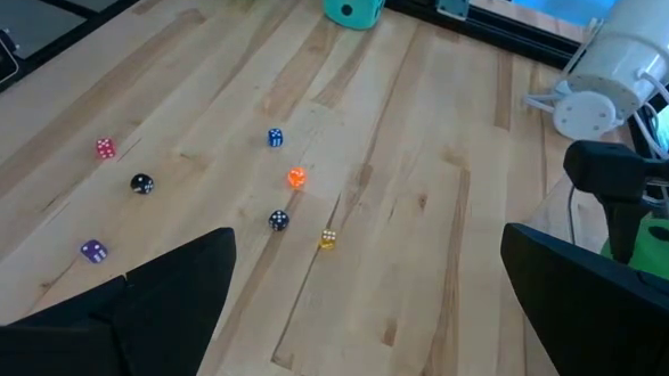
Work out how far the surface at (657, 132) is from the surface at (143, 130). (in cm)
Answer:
Approximately 66.4 cm.
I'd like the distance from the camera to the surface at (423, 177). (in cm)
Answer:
Its depth is about 41.2 cm.
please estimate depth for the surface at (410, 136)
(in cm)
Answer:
44.7 cm.
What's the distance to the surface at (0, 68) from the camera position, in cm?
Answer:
Roughly 37.3 cm.
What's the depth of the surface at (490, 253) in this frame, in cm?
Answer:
Looks like 36.9 cm.
